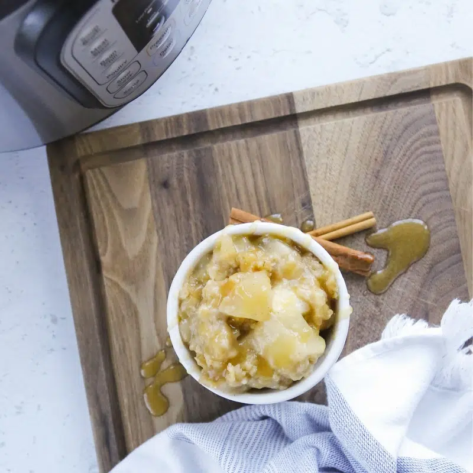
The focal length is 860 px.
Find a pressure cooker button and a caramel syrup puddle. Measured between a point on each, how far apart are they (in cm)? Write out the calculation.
Pressure cooker button: pixel (159, 39), depth ≈ 41.0 cm
Caramel syrup puddle: pixel (398, 250), depth ≈ 48.4 cm
Offset across the image ≈ 16.4 cm
Depth offset = 48.4 − 41.0 = 7.4 cm
Distance = √(offset across the image² + depth offset²) = √(16.4² + 7.4²) = 18.0 cm
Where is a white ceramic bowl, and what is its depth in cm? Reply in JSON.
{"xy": [332, 340], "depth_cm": 42.1}
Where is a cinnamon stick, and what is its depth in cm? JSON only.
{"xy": [330, 247], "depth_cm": 47.6}
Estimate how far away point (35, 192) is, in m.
0.508
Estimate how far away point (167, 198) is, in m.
0.485
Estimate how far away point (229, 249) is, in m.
0.415
